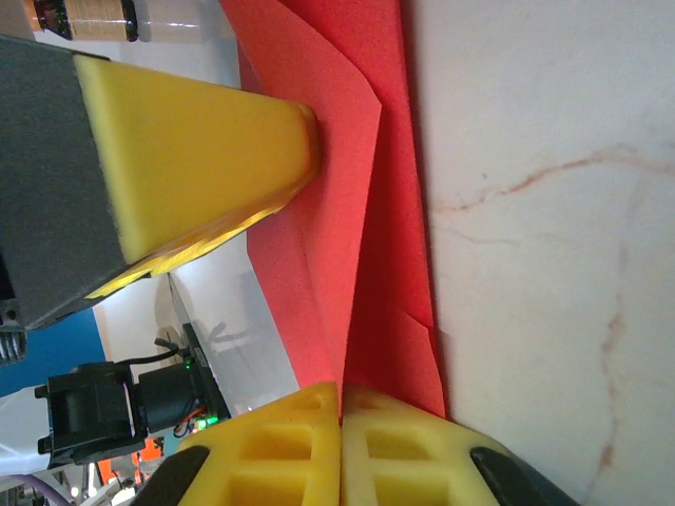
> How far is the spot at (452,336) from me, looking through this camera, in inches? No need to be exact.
Its depth is about 3 in.
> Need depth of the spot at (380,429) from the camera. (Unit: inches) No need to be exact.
About 3 in.
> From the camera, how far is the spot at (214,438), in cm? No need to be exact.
Its depth is about 7 cm.
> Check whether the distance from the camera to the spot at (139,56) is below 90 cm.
yes
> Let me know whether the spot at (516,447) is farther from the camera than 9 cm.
no
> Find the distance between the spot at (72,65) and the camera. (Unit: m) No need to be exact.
0.07 m.
